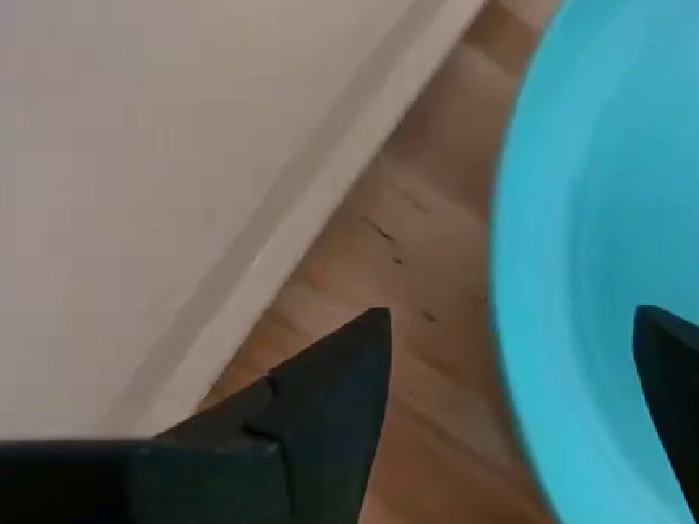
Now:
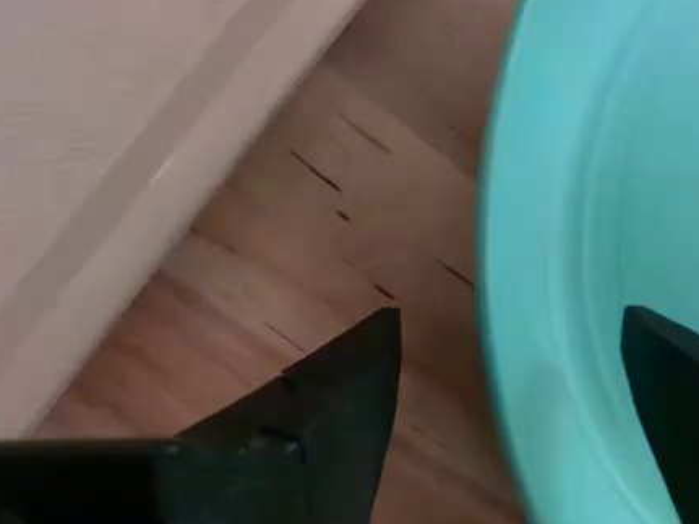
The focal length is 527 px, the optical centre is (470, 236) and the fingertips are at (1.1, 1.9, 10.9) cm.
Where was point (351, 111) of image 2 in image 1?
[400, 184]
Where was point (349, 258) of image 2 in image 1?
[402, 293]
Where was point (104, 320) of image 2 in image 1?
[234, 344]
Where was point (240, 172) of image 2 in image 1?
[329, 230]
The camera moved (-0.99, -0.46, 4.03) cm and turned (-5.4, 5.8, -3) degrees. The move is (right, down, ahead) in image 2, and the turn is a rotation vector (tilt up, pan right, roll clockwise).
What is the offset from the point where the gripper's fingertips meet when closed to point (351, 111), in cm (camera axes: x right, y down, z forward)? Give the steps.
Same point in image 1: (400, 184)
Lens distortion: small
Without the rotation = (400, 184) rotated by (5.4, -5.8, 3) degrees = (348, 127)
Parallax in y = 127 − 111 = 16 px
Pixels from centre = 127 − 236 = -109 px
Depth = (focal length × move down − pixels from centre × move ahead) ÷ parallax = (527 × (-0.46) − (-109) × 4.03) ÷ 16 = (-242.42 − (-439.27)) ÷ 16 = 196.85 ÷ 16 = 12.3 cm
Right of the camera = (x − centre x) × depth ÷ focal length = (351 − 470) × 12.3 ÷ 527 = -2.8 cm
Down from the camera = (y − centre y) × depth ÷ focal length = (111 − 236) × 12.3 ÷ 527 = -2.9 cm
Offset = (right, down, depth) − fingertips = (-2.8, -2.9, 12.3) − (1.1, 1.9, 10.9) = (-3.9, -4.8, 1.4) cm
Would the fingertips close on that exact spot? no
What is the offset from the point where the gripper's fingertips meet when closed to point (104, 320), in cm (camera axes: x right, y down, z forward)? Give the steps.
Same point in image 1: (234, 344)
Lens distortion: small
Without the rotation = (234, 344) rotated by (5.4, -5.8, 3) degrees = (166, 283)
Parallax in x = 166 − 104 = 62 px
Pixels from centre = 166 − 470 = -304 px
Depth = (focal length × move right − pixels from centre × move ahead) ÷ parallax = (527 × (-0.99) − (-304) × 4.03) ÷ 62 = (-521.73 − (-1225.12)) ÷ 62 = 703.39 ÷ 62 = 11.3 cm
Right of the camera = (x − centre x) × depth ÷ focal length = (104 − 470) × 11.3 ÷ 527 = -7.8 cm
Down from the camera = (y − centre y) × depth ÷ focal length = (320 − 236) × 11.3 ÷ 527 = 1.8 cm
Offset = (right, down, depth) − fingertips = (-7.8, 1.8, 11.3) − (1.1, 1.9, 10.9) = (-8.9, -0.1, 0.4) cm
Would the fingertips close on that exact spot? no
